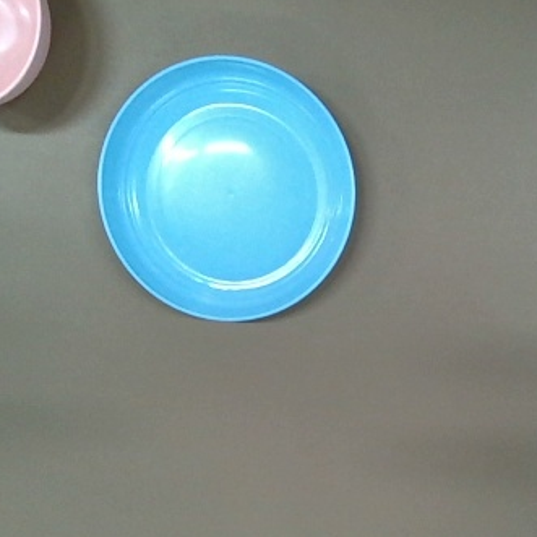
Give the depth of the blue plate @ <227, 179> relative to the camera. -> 19.5 inches
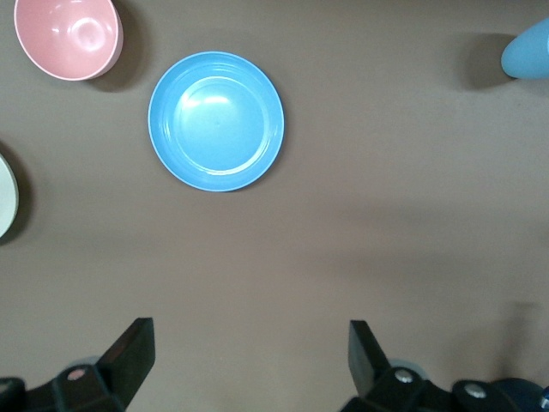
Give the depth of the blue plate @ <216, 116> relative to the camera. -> 19.5 inches
